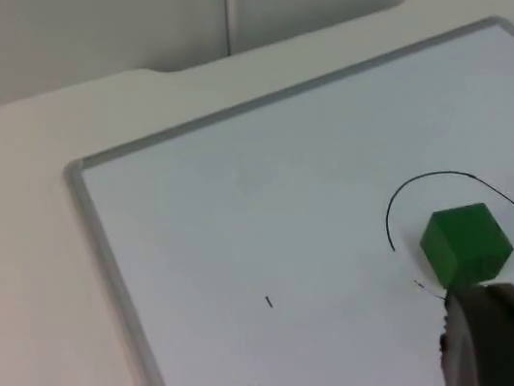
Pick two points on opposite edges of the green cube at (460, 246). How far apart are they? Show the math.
True size ~ 6.8 cm
Edges: (430, 263), (499, 226)
Apparent size = sqrt((499 - 430)**2 + (263 - 226)**2) = 78 px
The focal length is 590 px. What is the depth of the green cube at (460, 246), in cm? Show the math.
Distance from the camera = focal length * true size / apparent size = 590 * 6.8 / 78 = 51.4 cm
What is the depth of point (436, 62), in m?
0.737
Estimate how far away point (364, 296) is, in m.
0.521
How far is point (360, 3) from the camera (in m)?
0.858
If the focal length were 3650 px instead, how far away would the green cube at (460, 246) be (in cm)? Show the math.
Distance from the camera = focal length * true size / apparent size = 3650 * 6.8 / 78 = 318.2 cm
